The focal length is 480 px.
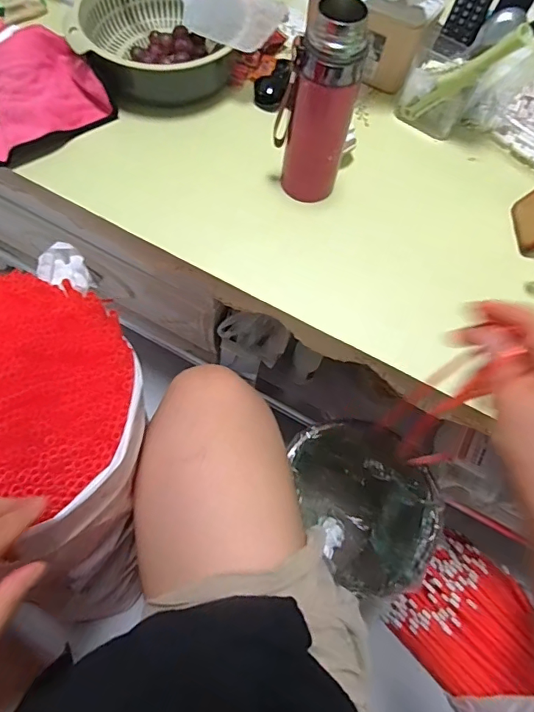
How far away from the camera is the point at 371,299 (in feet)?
1.876

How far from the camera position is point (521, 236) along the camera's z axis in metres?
0.580

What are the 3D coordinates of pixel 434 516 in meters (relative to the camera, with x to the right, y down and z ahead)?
(0.228, 0.216, 0.673)

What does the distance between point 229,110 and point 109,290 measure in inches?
14.21

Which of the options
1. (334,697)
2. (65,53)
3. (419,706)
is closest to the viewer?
(334,697)

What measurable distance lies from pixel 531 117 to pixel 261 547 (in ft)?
2.224

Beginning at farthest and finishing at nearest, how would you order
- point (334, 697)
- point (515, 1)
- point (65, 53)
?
point (65, 53), point (515, 1), point (334, 697)

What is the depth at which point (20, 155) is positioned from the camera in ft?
1.845

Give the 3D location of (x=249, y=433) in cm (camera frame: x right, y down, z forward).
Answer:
(-1.9, 8.4, 53.1)

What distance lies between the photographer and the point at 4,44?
1.974ft

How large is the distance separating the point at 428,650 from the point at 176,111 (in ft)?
3.002

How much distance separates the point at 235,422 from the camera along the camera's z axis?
531 mm

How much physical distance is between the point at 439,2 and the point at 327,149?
0.317m

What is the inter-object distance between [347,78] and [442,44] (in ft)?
0.915

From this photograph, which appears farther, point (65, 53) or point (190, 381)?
point (65, 53)

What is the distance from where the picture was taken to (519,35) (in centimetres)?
50.2

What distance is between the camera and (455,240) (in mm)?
597

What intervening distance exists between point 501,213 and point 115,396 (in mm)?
517

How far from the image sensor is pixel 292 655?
43.9 cm

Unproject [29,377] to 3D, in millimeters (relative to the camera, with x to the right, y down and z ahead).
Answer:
(-224, 20, 446)

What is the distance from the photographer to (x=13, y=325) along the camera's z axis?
454mm

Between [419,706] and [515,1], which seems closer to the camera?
[515,1]

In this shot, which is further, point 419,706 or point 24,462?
point 419,706
